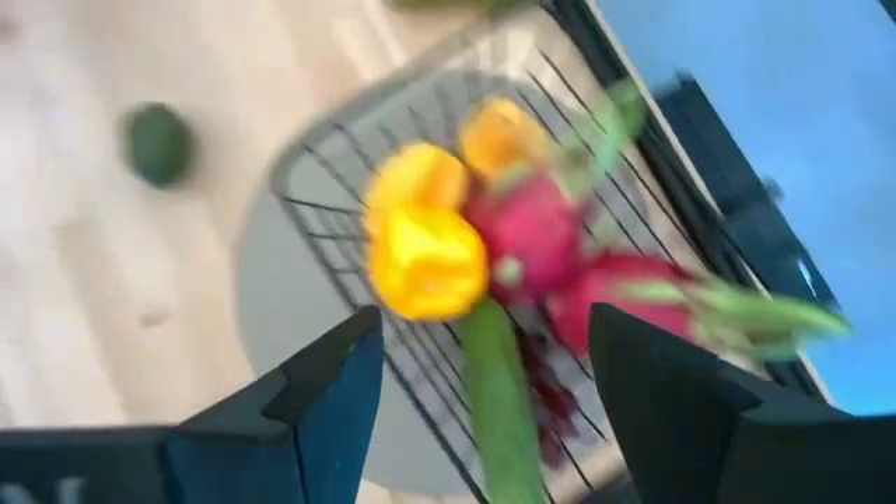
Query: After releasing the avocado, which way in the camera image should the wrist move to get to the yellow pepper at pixel (427,266), right or left?
1) left
2) right
Result: 2
Query: Does nudging the avocado on its left side, as the camera sees it, move it farther or closer, relative to the yellow pepper at pixel (427,266)?
1) closer
2) farther
Result: 1
Query: If a horizontal line sweeps down the photo from its top edge, which would it touch first, the avocado or the yellow pepper at pixel (427,266)?
1) the avocado
2) the yellow pepper
Result: 1
Query: To crop the avocado out of the photo while keeping the yellow pepper at pixel (427,266), which edge should you trim from: top or bottom?
1) top
2) bottom
Result: 1
